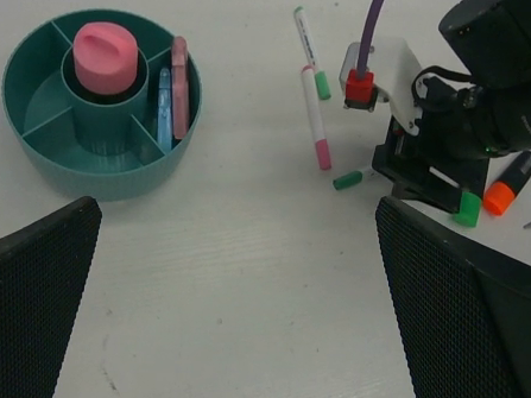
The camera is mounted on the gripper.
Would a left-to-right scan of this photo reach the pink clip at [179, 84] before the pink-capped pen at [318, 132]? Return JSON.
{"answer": "yes"}
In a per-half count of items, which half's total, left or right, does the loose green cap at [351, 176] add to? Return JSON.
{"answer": "right"}
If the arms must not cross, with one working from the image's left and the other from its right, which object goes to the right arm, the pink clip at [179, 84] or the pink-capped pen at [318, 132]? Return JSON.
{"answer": "the pink-capped pen"}
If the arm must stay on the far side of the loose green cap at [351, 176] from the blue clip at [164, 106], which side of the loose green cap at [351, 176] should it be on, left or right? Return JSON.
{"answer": "right"}
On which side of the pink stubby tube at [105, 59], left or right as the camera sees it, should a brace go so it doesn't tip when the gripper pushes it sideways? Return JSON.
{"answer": "left"}
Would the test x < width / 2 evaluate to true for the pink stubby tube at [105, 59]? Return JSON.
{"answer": "yes"}
